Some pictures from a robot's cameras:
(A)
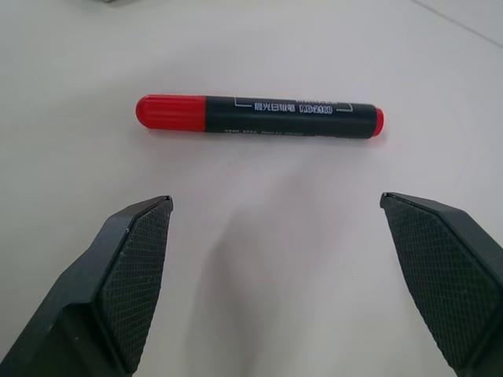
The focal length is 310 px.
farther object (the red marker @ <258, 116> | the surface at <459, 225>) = the red marker @ <258, 116>
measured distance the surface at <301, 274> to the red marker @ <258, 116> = 7.3 centimeters
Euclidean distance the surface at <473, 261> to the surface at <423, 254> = 1.5 centimeters
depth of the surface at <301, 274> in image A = 11.7 centimeters
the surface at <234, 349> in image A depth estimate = 10.1 centimeters
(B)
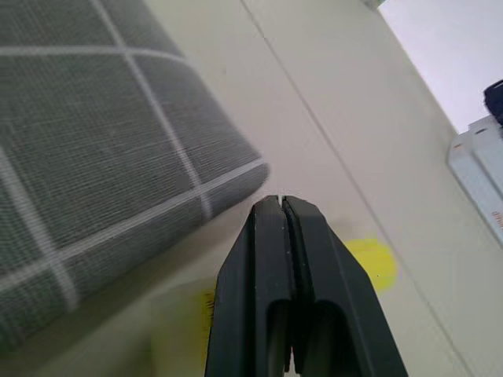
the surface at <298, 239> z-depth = 7.1 centimeters
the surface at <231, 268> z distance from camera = 6.6 centimeters
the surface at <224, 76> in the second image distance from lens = 15.3 centimeters
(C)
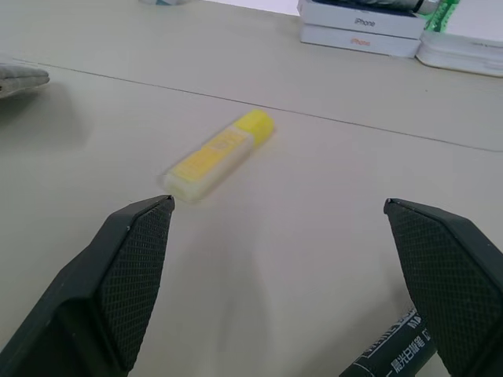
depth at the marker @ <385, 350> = 12.3 centimeters
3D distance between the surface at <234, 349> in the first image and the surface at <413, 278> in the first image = 6.0 centimeters
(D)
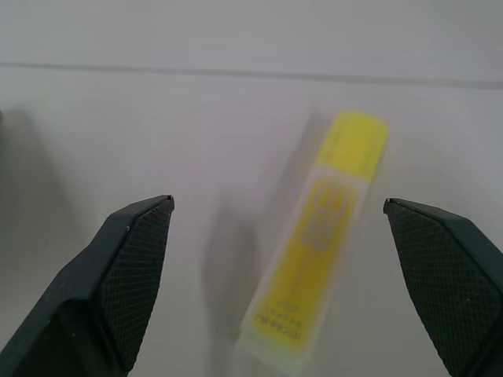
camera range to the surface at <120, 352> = 6.2 centimeters
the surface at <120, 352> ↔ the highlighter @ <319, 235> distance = 8.0 centimeters
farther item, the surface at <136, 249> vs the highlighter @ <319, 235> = the highlighter @ <319, 235>
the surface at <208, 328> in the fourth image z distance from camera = 11.4 centimeters
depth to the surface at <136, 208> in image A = 8.6 centimeters
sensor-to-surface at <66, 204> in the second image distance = 7.1 centimeters
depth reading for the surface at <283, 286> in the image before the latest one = 14.7 centimeters
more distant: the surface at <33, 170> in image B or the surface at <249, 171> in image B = the surface at <249, 171> in image B
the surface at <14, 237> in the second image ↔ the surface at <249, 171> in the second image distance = 7.1 centimeters
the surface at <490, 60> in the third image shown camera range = 45.0 centimeters
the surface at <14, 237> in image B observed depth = 6.3 centimeters
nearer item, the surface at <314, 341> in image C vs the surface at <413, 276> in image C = the surface at <413, 276> in image C
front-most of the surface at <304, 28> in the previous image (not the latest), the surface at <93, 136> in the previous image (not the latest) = the surface at <93, 136> in the previous image (not the latest)
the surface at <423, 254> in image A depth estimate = 7.7 centimeters
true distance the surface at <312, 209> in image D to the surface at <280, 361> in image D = 5.6 centimeters
